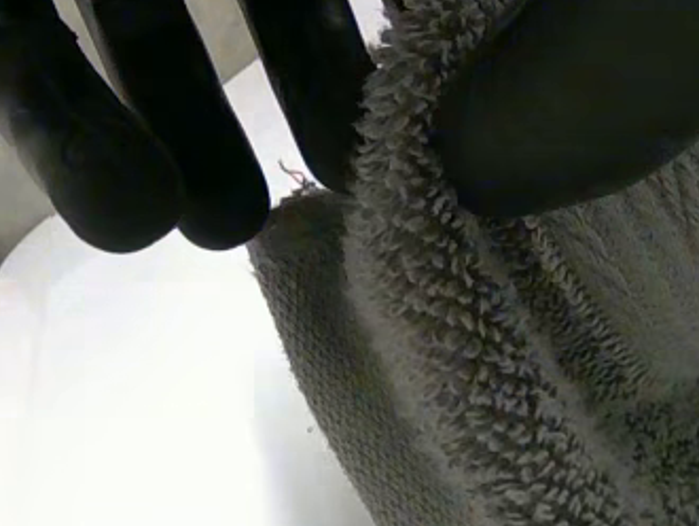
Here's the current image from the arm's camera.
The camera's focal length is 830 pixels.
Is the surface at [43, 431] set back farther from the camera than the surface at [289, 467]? Yes
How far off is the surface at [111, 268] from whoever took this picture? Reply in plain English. The surface at [111, 268] has a depth from the camera of 54.2 cm.
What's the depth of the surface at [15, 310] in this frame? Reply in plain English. The distance from the camera to the surface at [15, 310] is 58.4 cm.
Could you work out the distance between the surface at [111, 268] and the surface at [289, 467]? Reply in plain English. Measured in 3D, the distance from the surface at [111, 268] to the surface at [289, 467] is 27.0 cm.
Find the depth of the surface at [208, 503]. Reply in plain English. The surface at [208, 503] has a depth from the camera of 32.8 cm.
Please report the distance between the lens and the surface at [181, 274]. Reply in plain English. The estimated depth of the surface at [181, 274] from the camera is 48.4 cm.
